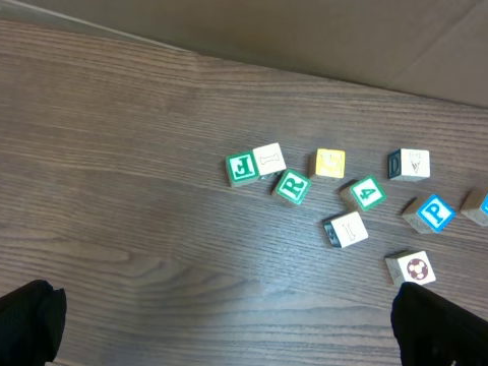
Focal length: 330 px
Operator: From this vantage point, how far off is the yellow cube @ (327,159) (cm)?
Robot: 35.6 centimetres
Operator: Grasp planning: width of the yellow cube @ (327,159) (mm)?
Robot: 35 millimetres
